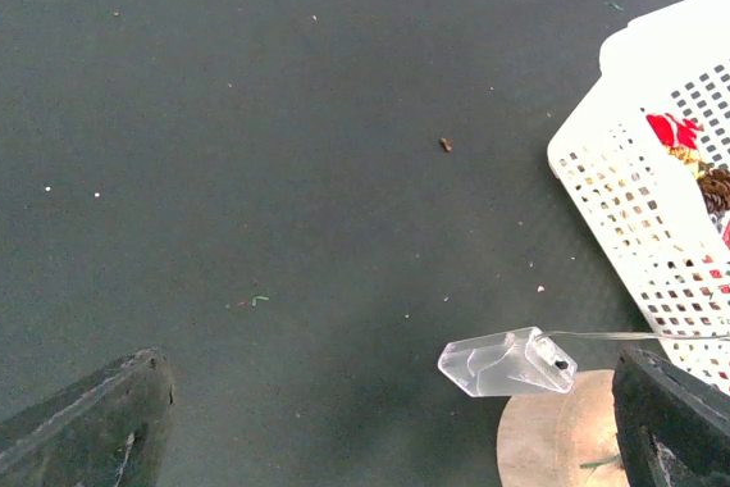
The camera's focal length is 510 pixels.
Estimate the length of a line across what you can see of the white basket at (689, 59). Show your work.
True size: about 23.7 cm
Edges: (674, 7), (674, 335)
Size in the image = 335 - 7 = 328 px
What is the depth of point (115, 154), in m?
0.26
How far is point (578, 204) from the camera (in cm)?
38.4
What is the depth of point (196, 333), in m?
0.24
